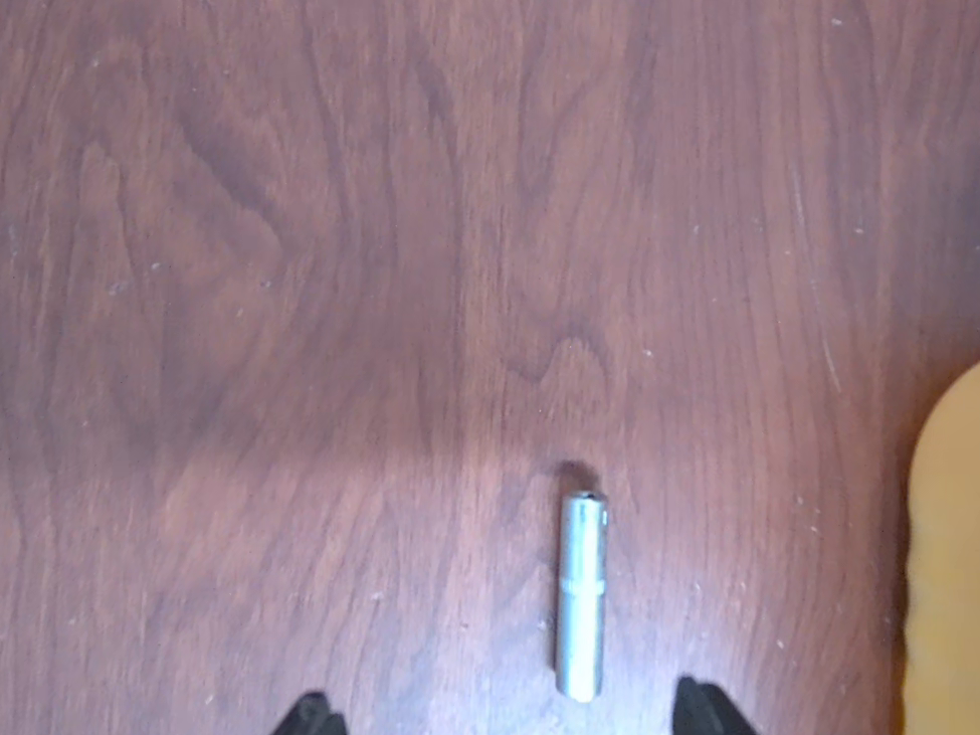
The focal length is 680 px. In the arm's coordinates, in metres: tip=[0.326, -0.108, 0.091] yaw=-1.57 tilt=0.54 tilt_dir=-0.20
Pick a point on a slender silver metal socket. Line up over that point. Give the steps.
Slender silver metal socket: at (587, 515)
Spot straight below the gripper: (482, 544)
Error right in the picture ≈ 0.025 m
Error up in the picture ≈ 0.008 m
Picture right, in the arm's axes = (cos(yaw), sin(yaw)) = (cos(-1.57), sin(-1.57)) = (0.001, -1.000)
Picture up, in the arm's axes = (-sin(yaw), cos(yaw)) = (1.000, 0.001)
Move = error right × picture right + error up × picture up = 0.025 × (0.001, -1.000) + 0.008 × (1.000, 0.001) = (0.008, -0.025) m
Goal = tip + move = (0.326, -0.108) + (0.008, -0.025) = (0.334, -0.133) m
Distance to move = √(0.008² + (-0.025)²) = 0.026 m
Already lined up (within 0.02 m)? 0.026 ≥ 0.02, so no
